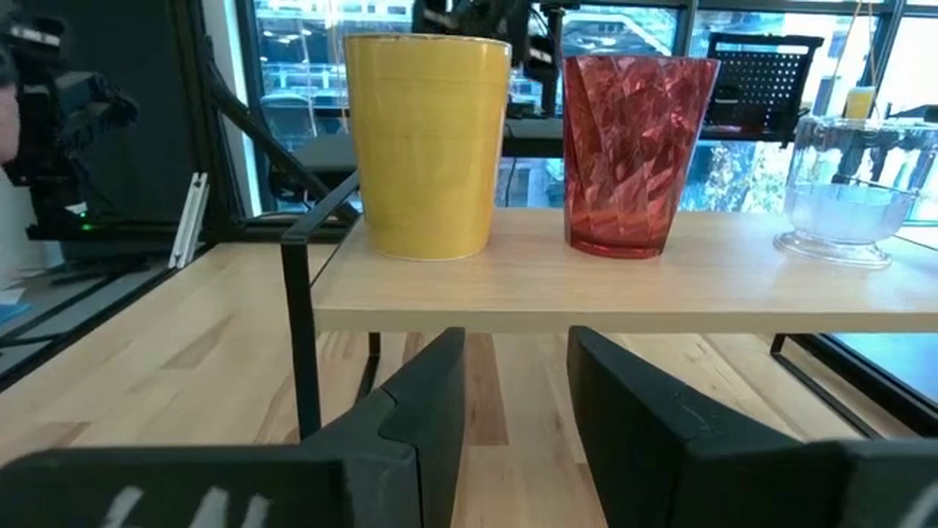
the red translucent cup at [636, 97] major axis length - 12 cm
distance camera to the red translucent cup at [636, 97] - 26 cm
required jaw opening for the red translucent cup at [636, 97] - 7 cm
